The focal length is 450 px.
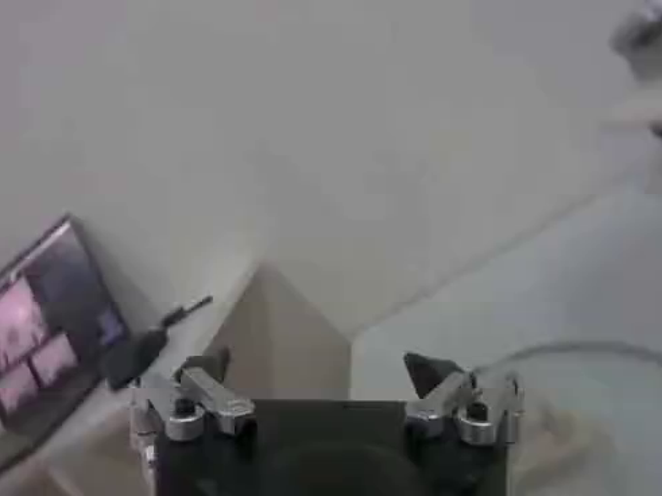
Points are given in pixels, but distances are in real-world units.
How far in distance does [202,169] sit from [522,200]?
0.469 m

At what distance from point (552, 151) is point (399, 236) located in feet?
0.766

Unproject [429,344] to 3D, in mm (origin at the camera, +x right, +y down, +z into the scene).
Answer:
(125, 124, 580)

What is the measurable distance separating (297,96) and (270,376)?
463mm

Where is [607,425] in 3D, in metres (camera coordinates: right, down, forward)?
(0.208, 0.134, 0.346)

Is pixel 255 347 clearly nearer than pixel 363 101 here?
No

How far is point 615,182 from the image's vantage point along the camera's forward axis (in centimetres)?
62.9

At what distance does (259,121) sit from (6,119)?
41.3 cm

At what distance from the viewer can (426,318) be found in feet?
2.104

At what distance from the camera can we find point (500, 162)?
24.96 inches

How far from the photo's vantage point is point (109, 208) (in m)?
0.701

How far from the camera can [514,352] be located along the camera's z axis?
473 millimetres

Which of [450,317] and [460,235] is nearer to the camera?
[450,317]

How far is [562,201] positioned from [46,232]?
80.2 cm

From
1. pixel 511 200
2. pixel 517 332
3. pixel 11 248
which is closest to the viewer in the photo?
pixel 517 332

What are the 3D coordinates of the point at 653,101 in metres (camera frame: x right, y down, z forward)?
(0.197, -0.090, 0.286)

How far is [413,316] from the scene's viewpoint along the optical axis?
670 mm

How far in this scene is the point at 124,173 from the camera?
68.1cm

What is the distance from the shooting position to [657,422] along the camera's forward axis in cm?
32.6

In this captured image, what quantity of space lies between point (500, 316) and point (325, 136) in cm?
33.4

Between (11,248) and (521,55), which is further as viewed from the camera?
(11,248)

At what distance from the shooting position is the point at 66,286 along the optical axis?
0.710m

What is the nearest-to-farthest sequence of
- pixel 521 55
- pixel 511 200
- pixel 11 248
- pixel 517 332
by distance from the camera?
pixel 517 332 < pixel 521 55 < pixel 511 200 < pixel 11 248
